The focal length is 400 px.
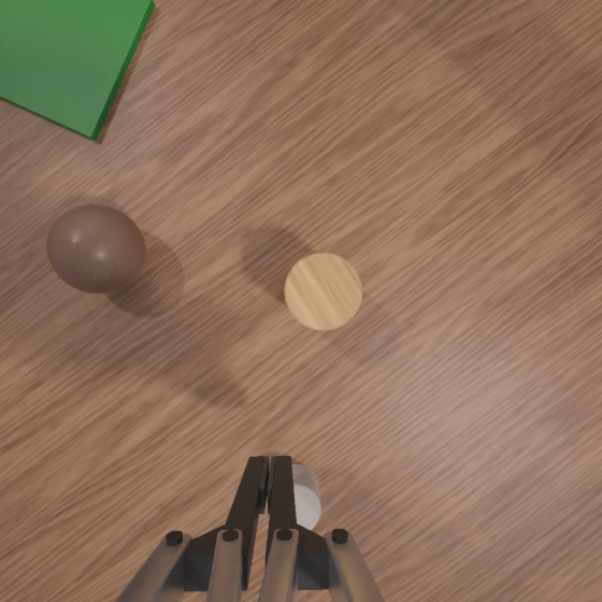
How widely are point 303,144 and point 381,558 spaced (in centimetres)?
22.9

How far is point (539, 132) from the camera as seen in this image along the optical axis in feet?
0.699

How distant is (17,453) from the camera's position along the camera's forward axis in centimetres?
21.5

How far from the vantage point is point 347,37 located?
0.212m

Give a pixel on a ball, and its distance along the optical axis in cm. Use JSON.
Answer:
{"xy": [96, 248], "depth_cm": 17.3}

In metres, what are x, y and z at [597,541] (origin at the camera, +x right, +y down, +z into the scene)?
(0.162, 0.132, 0.218)

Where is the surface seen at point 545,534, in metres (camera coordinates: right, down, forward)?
(0.134, 0.128, 0.217)

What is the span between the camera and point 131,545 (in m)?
0.217

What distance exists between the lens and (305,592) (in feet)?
0.714

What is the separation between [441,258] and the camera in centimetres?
21.4

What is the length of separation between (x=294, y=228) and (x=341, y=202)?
0.029m

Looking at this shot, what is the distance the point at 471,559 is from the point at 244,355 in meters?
0.167

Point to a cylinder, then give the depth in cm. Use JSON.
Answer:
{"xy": [306, 497], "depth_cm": 19.3}

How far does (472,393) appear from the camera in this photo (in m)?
0.216

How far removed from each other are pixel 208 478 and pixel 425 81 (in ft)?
0.802

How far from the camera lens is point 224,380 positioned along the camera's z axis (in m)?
0.215

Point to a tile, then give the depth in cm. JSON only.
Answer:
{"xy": [69, 56], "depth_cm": 20.6}
